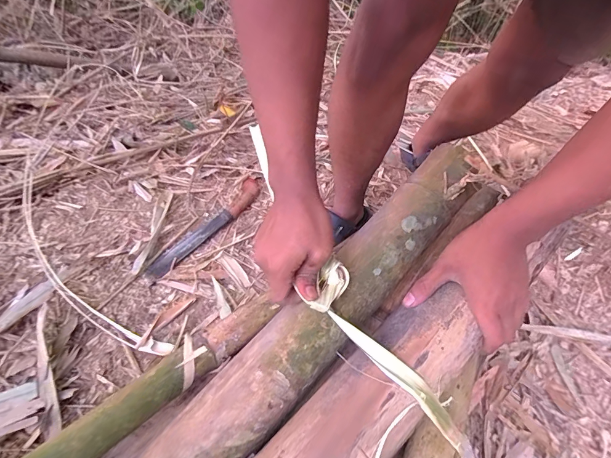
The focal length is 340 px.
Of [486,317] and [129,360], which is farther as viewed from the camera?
[129,360]

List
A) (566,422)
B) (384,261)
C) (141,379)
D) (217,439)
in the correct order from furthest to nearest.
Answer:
(566,422) > (384,261) > (141,379) > (217,439)

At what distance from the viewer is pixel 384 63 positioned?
0.398 meters

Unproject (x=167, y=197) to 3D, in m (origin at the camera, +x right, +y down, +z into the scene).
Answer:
(-0.323, -0.074, 0.801)

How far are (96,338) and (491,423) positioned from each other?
0.683 metres

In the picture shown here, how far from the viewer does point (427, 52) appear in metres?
0.408

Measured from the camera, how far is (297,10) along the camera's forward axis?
11.03 inches

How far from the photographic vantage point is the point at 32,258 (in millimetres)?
677

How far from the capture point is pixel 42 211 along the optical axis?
2.492 feet

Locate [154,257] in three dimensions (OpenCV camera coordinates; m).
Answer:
(-0.306, 0.058, 0.694)

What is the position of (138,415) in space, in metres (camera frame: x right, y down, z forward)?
(-0.162, 0.181, 0.332)

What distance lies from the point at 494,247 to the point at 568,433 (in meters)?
0.448

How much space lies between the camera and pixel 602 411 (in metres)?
0.579

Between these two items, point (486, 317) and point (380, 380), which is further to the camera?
point (486, 317)

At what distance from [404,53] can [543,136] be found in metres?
1.010

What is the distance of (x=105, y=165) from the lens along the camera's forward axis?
865 mm

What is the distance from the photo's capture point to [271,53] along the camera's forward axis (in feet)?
0.941

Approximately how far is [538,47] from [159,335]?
72.8 centimetres

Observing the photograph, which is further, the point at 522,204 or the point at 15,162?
the point at 15,162

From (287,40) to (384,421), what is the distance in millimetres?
343

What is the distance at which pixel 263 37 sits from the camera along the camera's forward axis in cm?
28.1

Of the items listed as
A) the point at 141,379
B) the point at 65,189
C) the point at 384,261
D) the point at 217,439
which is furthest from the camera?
the point at 65,189

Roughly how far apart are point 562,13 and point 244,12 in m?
0.396
